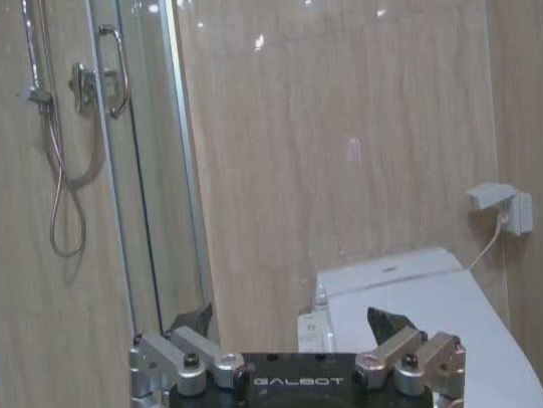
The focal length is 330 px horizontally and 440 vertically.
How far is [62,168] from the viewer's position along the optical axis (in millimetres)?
1218

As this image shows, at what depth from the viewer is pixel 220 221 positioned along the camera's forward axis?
3.935ft

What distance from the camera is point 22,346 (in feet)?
4.057

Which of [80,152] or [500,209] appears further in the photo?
[80,152]

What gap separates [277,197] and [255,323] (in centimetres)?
35.7

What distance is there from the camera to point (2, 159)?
49.08 inches

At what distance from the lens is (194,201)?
46.35 inches

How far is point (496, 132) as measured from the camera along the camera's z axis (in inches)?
44.29

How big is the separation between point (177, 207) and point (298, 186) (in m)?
0.441

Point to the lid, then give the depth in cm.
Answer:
(491, 390), 60.8 cm

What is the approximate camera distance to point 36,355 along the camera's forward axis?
123.3 cm

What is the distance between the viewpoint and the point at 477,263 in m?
1.155

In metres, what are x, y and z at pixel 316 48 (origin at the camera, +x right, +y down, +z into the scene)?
(0.159, -0.406, 1.150)

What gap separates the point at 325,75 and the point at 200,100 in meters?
0.450

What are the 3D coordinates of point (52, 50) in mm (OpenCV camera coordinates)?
(-799, -419, 1225)

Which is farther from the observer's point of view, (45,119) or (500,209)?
(45,119)

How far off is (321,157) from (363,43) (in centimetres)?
32.7
